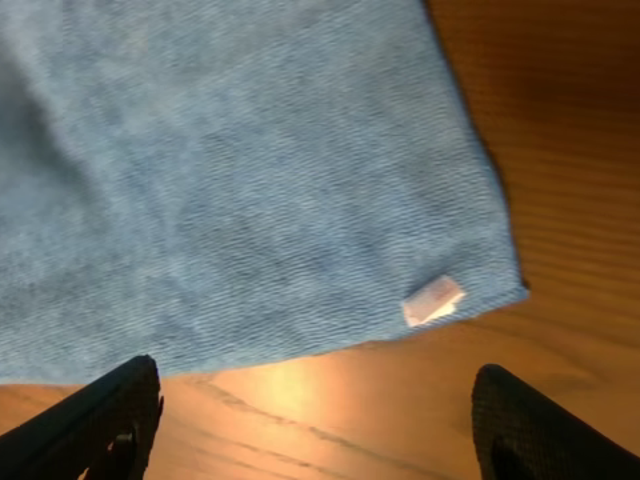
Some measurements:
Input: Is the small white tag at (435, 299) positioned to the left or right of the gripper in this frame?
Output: Right.
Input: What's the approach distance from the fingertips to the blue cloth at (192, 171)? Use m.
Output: 0.128 m.
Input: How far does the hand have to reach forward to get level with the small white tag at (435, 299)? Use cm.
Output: 9.2 cm.
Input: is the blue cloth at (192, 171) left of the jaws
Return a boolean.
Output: True
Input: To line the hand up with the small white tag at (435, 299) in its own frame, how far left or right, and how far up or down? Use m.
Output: Right: 0.053 m / down: 0.034 m.
